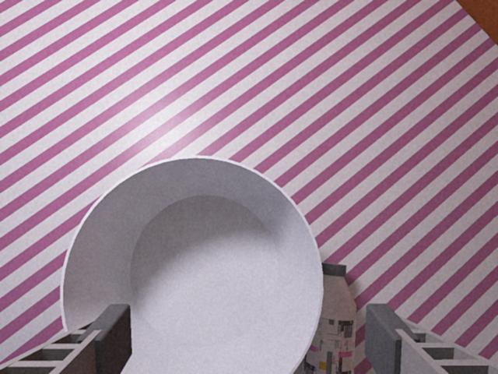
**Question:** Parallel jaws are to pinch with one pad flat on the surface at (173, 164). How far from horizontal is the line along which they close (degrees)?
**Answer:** about 2 degrees

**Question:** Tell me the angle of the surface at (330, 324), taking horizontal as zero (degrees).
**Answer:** about 19 degrees

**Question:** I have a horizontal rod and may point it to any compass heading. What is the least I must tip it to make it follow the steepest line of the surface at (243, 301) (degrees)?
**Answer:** about 0 degrees

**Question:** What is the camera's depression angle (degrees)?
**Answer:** about 80 degrees

